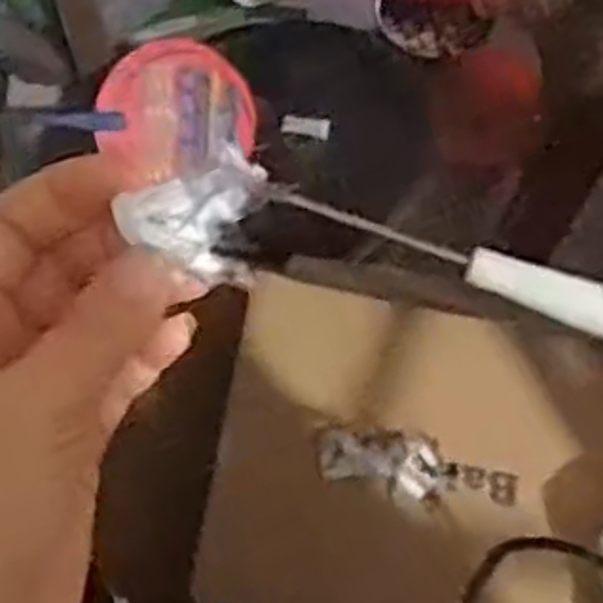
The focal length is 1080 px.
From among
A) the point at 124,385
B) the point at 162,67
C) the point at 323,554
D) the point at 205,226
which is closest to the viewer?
the point at 205,226

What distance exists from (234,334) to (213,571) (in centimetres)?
14.2

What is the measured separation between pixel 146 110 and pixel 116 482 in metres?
0.47

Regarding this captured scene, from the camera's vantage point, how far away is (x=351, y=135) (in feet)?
3.88

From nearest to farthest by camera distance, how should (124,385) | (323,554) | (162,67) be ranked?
(124,385)
(323,554)
(162,67)

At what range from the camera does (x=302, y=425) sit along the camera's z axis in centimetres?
67.1

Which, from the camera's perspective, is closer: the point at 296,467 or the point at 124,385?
the point at 124,385

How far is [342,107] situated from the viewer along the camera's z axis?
1.17m

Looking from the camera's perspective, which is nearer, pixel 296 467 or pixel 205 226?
pixel 205 226

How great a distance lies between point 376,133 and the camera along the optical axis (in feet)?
3.83

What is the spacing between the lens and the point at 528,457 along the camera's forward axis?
0.68 m

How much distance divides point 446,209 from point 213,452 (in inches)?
15.15

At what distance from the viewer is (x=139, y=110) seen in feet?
3.33

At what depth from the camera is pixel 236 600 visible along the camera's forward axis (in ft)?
2.15

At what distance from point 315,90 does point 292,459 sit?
610 millimetres

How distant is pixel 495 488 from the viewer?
2.222 feet

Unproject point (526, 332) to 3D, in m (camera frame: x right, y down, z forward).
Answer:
(0.137, 0.018, 0.686)

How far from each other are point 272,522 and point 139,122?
0.49 m

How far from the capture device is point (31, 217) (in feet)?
0.92

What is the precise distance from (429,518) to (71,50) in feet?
1.94

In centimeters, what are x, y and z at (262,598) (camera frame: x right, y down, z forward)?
(-2.4, 17.5, 65.7)

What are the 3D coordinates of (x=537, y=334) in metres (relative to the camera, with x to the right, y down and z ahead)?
(0.144, 0.019, 0.687)

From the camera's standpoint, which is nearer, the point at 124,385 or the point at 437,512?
the point at 124,385
